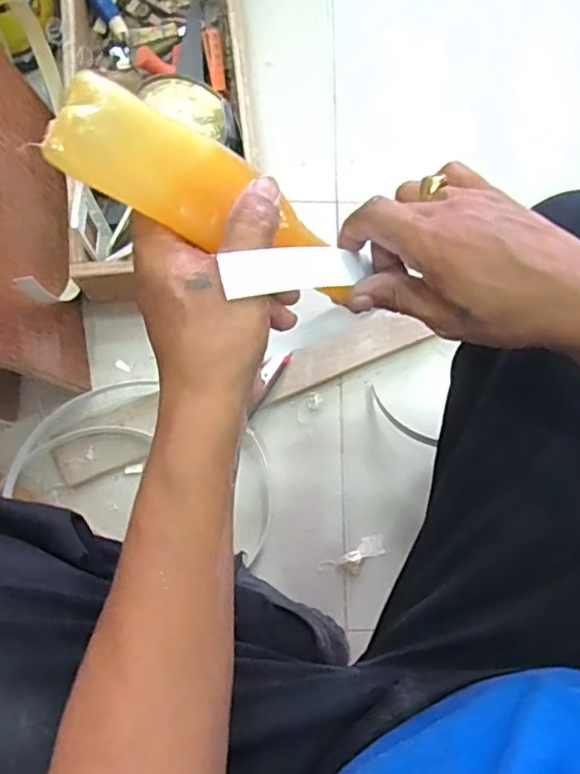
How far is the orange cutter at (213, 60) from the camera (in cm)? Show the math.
Edges: (210, 27), (220, 93)
Real span across the view: about 9.9 cm
Span in the image = sqrt((220 - 210)^2 + (93 - 27)^2) = 67 px
Focal length: about 600 px
Depth = focal length * real span / span in the image = 600 * 9.9 / 67 = 88.7 cm
